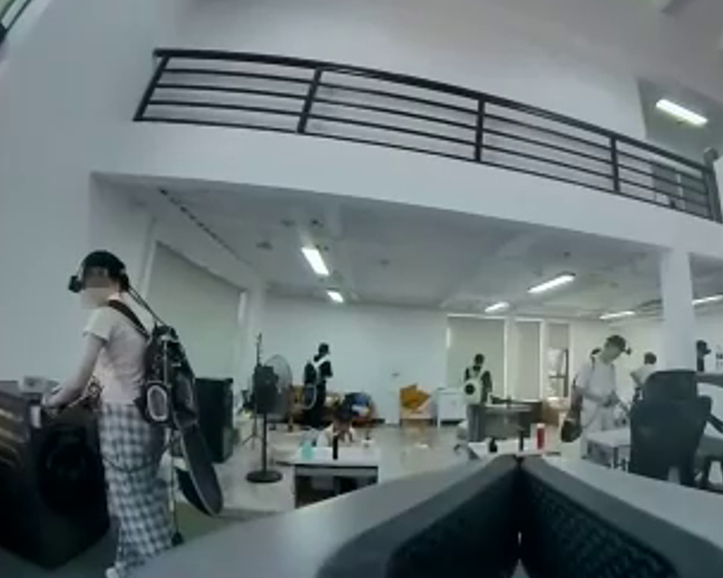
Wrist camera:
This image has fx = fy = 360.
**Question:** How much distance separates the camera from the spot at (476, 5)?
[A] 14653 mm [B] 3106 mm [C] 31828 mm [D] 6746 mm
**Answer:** B

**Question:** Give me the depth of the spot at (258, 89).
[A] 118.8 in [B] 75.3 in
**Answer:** A

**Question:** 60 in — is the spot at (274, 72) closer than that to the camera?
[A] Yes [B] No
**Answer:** B

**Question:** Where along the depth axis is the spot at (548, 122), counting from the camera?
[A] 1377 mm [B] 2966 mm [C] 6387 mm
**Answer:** B

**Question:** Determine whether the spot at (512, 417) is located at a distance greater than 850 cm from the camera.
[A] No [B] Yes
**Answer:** A

